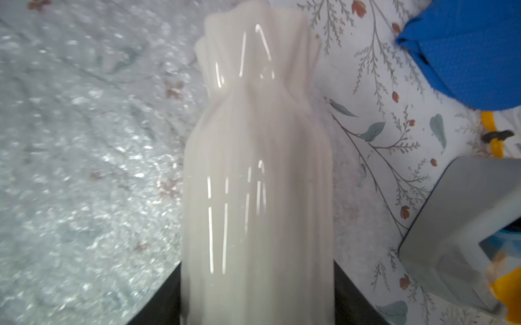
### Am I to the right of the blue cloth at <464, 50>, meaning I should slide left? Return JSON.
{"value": false}

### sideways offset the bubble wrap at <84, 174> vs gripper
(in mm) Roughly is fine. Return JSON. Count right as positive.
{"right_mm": -107}

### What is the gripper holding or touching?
It seems to be holding a glossy white object shaped like a vase with a ruffled top.

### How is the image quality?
The photo is somewhat soft and blurry, with bright reflections on the shiny surfaces.

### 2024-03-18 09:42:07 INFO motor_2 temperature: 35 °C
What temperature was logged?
35 °C

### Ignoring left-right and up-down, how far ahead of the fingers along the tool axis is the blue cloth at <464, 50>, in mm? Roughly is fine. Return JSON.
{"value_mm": 117}

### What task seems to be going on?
It looks like a fragile item is being moved onto clear wrapping to be packed.

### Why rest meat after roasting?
Resting lets the juices settle so that less is lost when the meat is cut.

